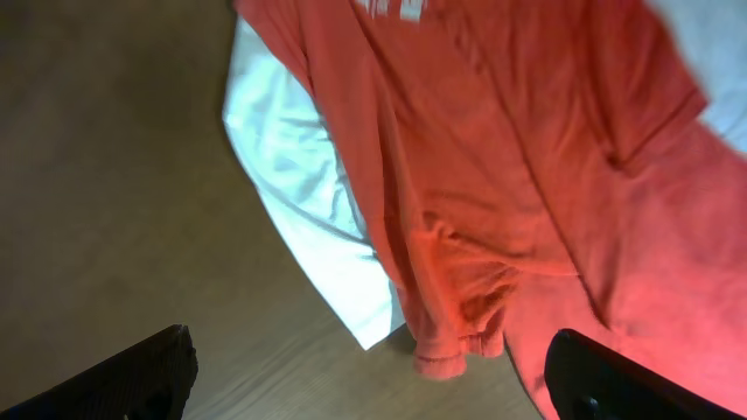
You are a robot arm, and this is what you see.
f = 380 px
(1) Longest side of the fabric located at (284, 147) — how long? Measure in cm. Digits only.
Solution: 25.3
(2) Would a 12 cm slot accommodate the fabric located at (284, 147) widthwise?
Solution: Yep.
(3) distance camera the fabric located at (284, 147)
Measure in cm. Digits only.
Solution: 28.9
